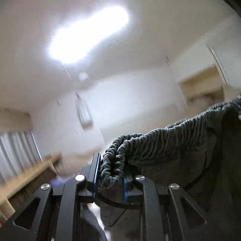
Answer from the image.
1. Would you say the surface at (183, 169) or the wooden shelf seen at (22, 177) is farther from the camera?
wooden shelf seen at (22, 177)
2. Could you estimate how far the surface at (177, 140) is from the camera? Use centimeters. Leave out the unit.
13.2
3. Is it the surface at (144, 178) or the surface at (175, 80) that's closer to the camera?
surface at (144, 178)
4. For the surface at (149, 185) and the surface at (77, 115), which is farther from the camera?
surface at (77, 115)
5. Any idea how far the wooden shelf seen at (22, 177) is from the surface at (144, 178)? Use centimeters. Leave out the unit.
82.5
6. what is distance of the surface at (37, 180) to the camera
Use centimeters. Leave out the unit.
55.8
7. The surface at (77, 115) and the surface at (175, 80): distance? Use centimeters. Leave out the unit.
149.4
